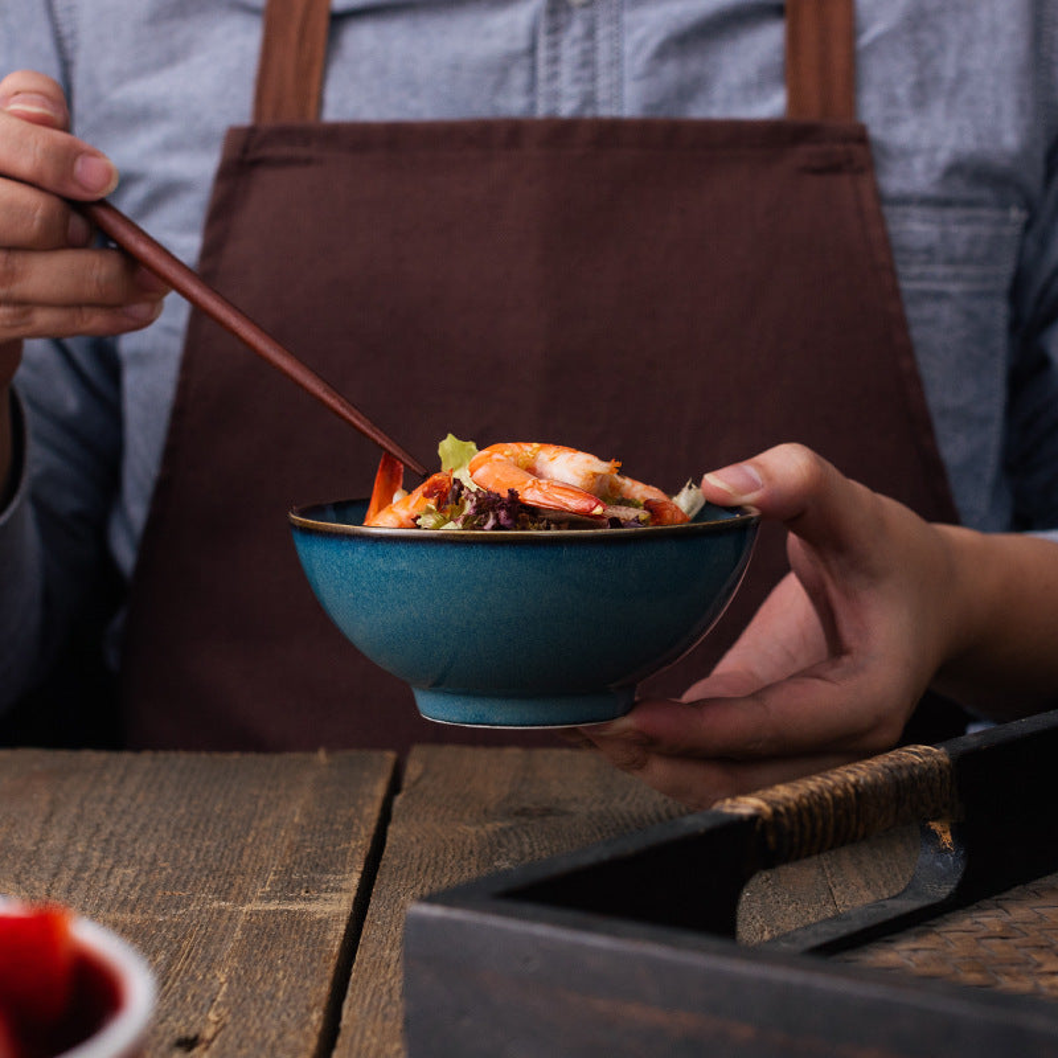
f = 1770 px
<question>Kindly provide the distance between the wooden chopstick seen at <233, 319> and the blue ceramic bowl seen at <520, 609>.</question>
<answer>Approximately 5.6 inches.</answer>
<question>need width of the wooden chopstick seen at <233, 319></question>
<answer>0.3 inches, roughly.</answer>
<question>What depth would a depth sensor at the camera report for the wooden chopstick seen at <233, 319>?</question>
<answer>That's 20.9 inches.</answer>
